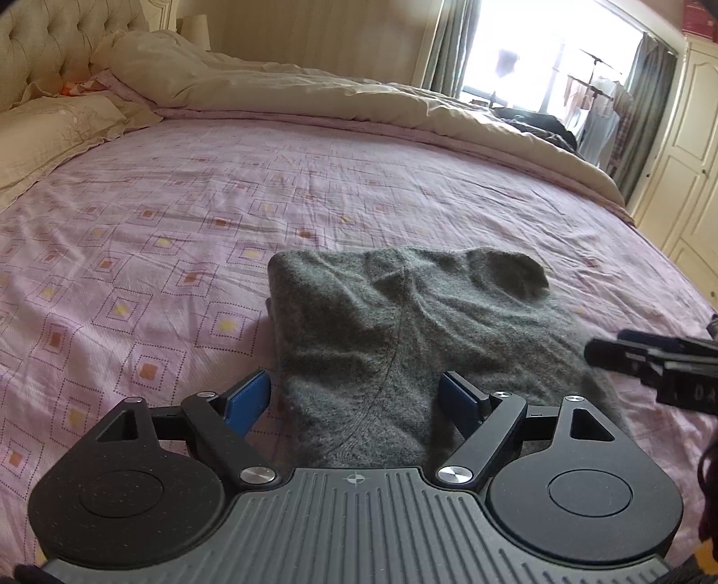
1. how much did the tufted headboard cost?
can't tell from a photo
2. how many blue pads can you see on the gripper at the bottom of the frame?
two
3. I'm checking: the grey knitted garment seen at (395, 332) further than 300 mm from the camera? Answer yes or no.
No
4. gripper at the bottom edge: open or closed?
open
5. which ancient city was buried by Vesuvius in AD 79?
Pompeii (Herculaneum was buried too)
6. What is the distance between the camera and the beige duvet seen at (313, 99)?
Approximately 689 mm
